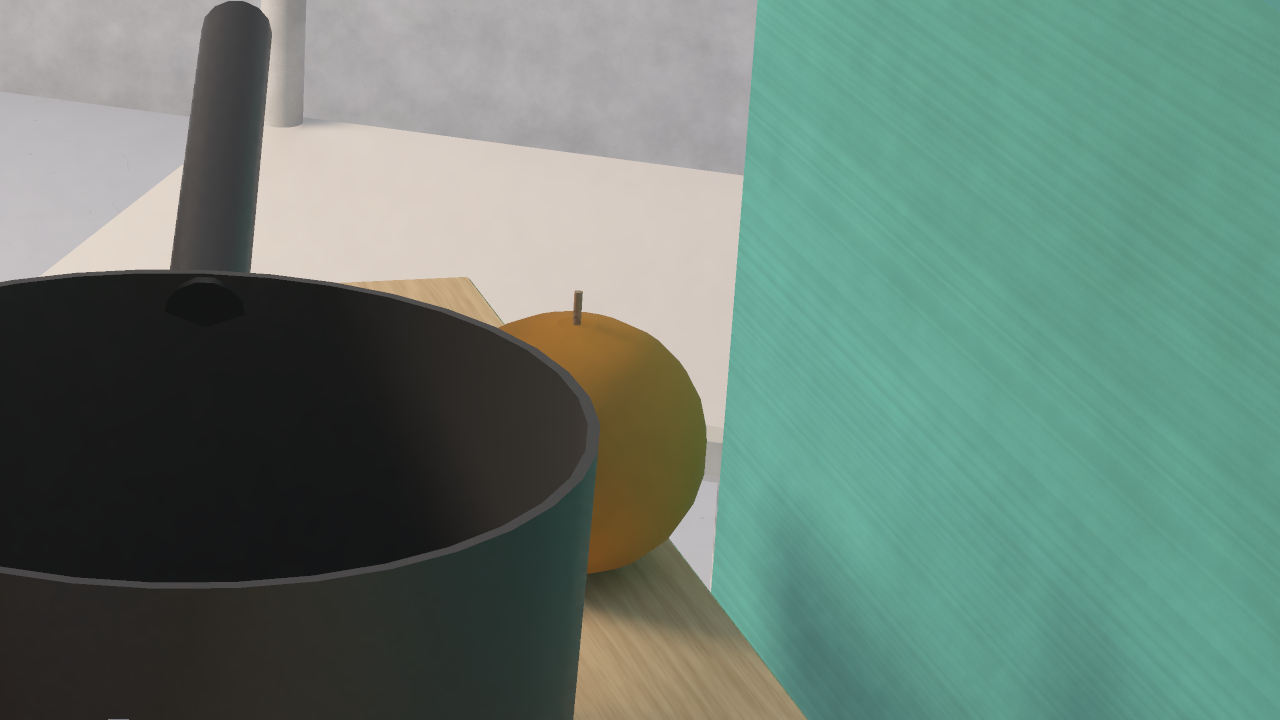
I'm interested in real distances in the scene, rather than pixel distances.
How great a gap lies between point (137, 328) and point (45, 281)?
29 millimetres

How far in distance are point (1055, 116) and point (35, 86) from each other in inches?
108.91

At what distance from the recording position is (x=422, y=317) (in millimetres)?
861

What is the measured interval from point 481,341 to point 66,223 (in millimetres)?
2456

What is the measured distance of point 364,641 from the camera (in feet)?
2.330

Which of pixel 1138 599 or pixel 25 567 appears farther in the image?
pixel 1138 599

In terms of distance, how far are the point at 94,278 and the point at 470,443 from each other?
0.109m

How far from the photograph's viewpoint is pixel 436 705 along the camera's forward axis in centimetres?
72.9

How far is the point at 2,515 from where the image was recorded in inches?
34.46

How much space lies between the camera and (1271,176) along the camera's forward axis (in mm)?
870

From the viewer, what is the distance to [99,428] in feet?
2.891

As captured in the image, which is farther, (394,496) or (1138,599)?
(1138,599)

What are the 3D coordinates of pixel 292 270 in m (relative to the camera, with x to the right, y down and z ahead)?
(-0.191, -0.049, 1.801)

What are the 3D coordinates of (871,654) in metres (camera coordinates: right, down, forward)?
(0.082, 0.104, 1.161)

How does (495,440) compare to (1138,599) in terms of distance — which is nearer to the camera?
(495,440)

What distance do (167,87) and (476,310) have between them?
2462mm

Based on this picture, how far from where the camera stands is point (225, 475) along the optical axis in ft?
2.927

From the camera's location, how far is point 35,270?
3113mm

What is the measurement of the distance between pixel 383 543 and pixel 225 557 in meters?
0.047

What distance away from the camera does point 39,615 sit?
2.278ft

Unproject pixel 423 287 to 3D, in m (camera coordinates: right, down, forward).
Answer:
(-0.080, -0.027, 1.214)
